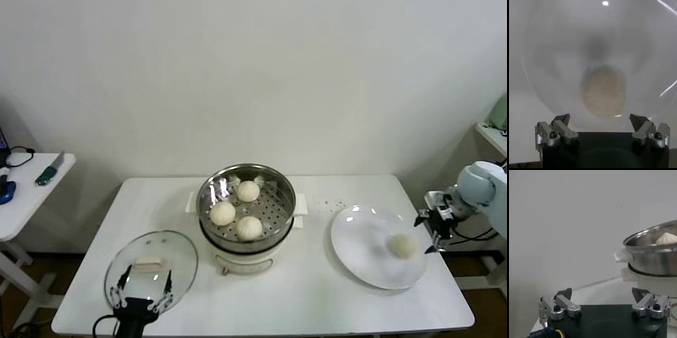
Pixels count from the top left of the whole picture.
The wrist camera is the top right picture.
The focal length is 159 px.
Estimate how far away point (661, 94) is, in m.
0.333
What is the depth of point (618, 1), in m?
0.309
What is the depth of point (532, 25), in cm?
28.1
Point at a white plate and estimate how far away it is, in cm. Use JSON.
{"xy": [558, 53], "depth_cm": 30.0}
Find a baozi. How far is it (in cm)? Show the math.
Location: (604, 91)
Opposite edges: (603, 68), (603, 117)
Apparent size = 117 - 68 = 49 px
Actual size ≈ 9.9 cm
Distance from the camera = focal length · actual size / apparent size = 159 · 9.9 / 49 = 32.1 cm
